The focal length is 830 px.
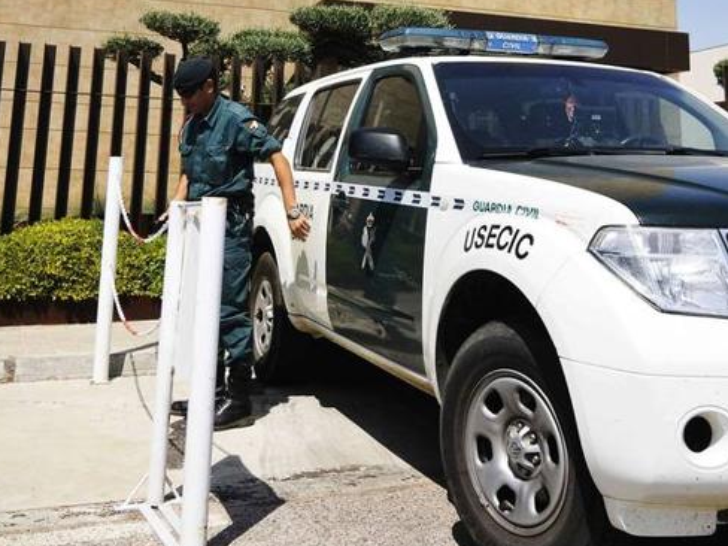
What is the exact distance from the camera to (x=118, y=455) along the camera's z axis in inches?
167

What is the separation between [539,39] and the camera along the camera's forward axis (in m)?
4.56

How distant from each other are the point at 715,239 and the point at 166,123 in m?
6.79

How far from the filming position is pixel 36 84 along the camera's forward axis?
13.5m

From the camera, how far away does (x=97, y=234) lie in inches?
287

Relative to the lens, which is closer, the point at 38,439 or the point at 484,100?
the point at 484,100

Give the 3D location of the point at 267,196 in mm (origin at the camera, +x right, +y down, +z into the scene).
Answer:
(-627, -501, 5402)

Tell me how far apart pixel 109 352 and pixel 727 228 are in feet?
14.7

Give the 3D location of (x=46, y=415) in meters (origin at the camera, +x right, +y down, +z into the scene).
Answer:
(-1.88, 0.84, 4.93)

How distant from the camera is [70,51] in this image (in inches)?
325

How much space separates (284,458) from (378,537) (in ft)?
3.71

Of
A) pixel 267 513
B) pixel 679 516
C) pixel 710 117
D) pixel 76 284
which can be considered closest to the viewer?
pixel 679 516

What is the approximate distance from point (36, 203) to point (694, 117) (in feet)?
20.4

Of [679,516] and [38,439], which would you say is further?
[38,439]

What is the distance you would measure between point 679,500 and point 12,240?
20.6 feet

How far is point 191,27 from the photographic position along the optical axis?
11.6 meters

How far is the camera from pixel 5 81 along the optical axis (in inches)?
506

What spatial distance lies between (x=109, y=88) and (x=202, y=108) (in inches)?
391

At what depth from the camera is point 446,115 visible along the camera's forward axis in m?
3.55

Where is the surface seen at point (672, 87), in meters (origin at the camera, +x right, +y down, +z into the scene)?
(1.62, -0.97, 4.32)

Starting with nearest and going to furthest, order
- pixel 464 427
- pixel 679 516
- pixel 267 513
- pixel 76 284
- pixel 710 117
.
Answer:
pixel 679 516
pixel 464 427
pixel 267 513
pixel 710 117
pixel 76 284

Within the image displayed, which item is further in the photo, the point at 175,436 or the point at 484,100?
the point at 175,436

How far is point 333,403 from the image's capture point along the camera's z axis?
5.29m
